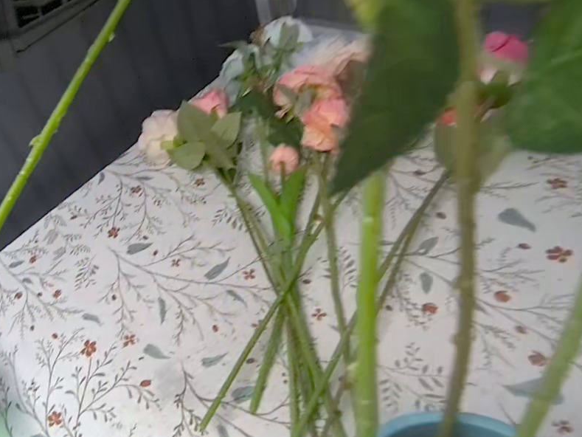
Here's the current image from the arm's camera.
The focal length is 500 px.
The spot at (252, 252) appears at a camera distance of 55.0 centimeters.
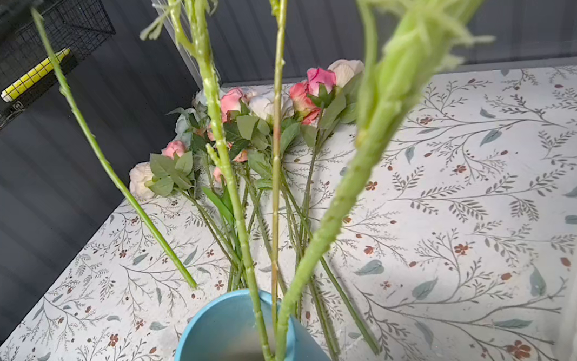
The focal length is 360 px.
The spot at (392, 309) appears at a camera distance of 39.8 centimeters.
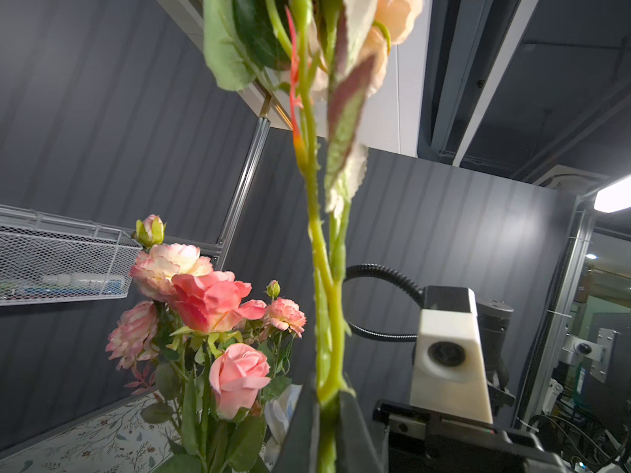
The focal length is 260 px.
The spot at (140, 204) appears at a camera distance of 68.9 centimeters.
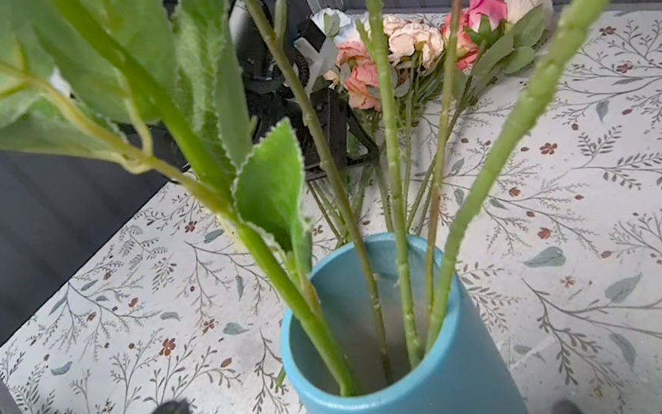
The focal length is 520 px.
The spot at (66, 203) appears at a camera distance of 75.9 centimeters.
